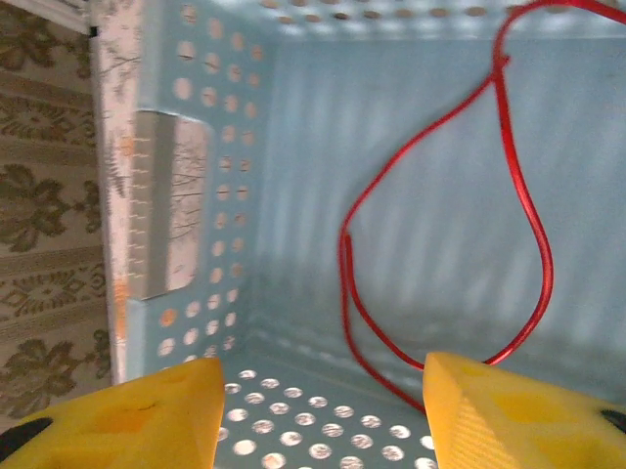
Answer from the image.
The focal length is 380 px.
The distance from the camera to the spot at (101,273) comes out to 0.36 m.
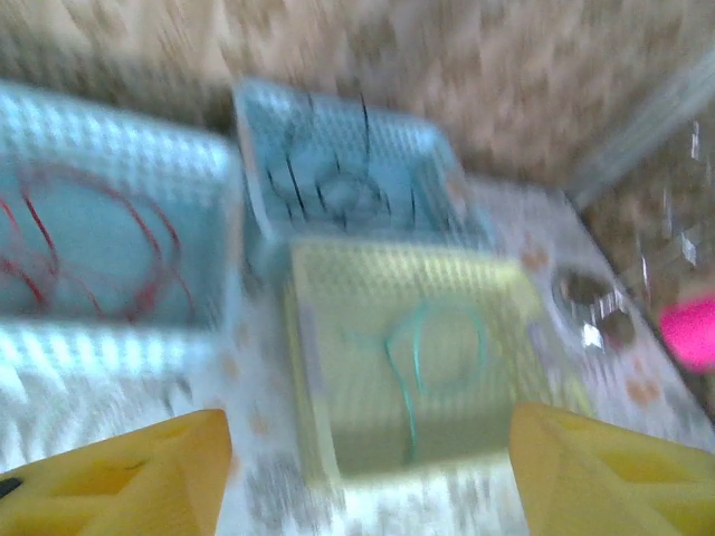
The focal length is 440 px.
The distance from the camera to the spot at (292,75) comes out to 0.53 m.
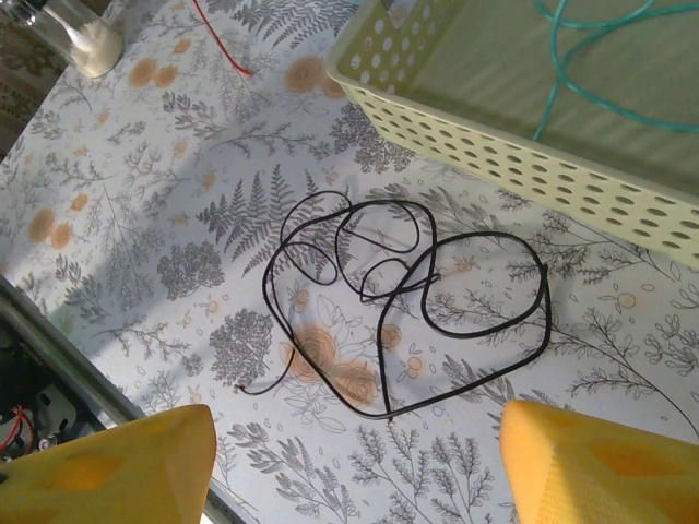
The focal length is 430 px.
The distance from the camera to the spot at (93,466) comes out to 0.07 m.
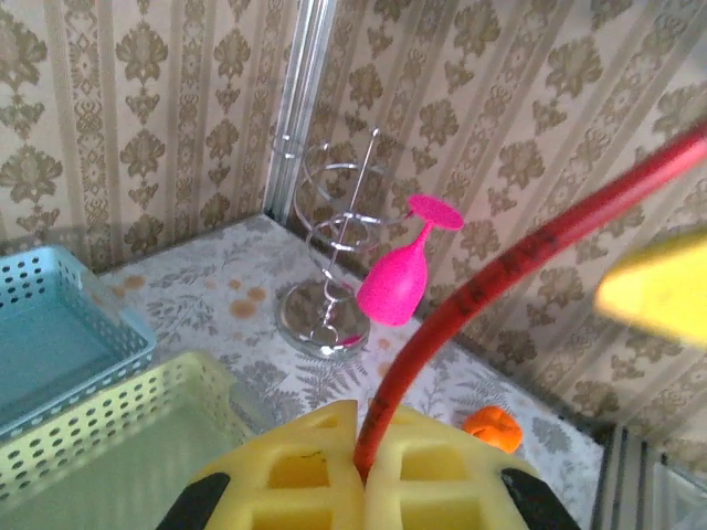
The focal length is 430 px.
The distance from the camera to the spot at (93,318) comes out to 0.51 m.
